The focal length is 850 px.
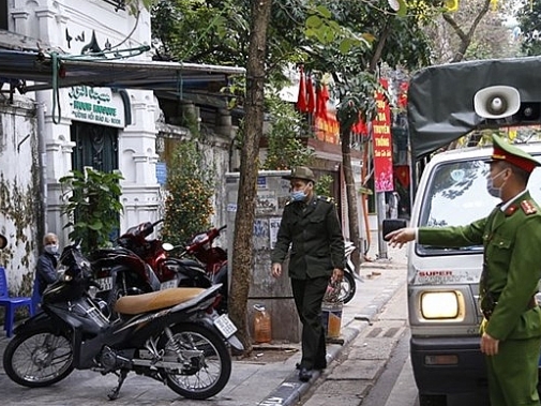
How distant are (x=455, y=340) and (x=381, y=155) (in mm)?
16519

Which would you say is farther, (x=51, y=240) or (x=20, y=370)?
(x=51, y=240)

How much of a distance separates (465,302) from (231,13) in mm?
5124

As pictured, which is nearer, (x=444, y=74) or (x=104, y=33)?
(x=444, y=74)

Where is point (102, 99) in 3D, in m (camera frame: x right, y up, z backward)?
(-2.43, 1.50, -12.35)

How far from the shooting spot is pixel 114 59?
7417mm

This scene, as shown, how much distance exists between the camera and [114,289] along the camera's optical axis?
8.79 metres

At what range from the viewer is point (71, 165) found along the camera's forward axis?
11.8m

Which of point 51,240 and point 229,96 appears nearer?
point 51,240

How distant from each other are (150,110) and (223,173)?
14.1 feet

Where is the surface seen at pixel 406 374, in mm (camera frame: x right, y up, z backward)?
(1317, -1658, -8191)

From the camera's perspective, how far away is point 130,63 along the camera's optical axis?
7232 millimetres

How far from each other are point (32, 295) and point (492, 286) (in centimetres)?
686

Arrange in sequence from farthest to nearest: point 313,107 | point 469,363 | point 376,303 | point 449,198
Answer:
point 313,107
point 376,303
point 449,198
point 469,363

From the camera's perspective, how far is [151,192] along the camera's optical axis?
43.3 ft

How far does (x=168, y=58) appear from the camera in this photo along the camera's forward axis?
1559 centimetres

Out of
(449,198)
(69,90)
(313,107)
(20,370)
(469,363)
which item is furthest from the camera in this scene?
(313,107)

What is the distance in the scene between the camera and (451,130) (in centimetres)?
760

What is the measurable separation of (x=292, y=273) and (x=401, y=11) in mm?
2451

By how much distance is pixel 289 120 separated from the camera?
16.7m

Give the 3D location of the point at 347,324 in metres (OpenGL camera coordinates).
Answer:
(1.03, -1.61, -11.29)

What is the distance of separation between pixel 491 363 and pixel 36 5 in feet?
27.0

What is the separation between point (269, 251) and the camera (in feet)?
30.2
